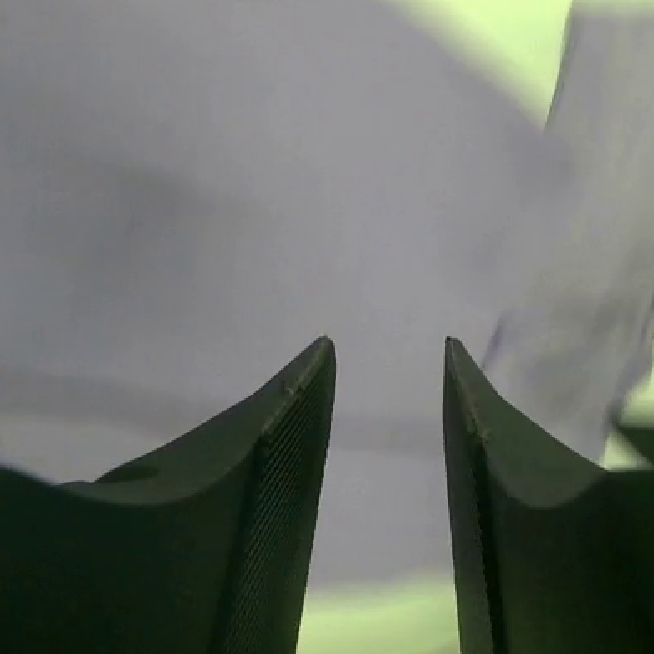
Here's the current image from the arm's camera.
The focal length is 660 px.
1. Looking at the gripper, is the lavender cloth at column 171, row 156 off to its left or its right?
Left.
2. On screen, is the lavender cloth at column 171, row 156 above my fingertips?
Yes.
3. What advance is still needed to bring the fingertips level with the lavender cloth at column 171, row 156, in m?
~0.128 meters.
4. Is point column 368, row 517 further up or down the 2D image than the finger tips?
Down.
